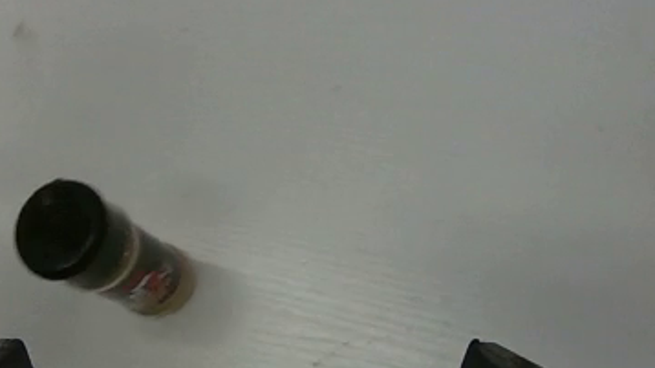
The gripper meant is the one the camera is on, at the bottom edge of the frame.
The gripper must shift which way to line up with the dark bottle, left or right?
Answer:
Left
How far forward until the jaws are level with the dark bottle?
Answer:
Around 10.2 centimeters
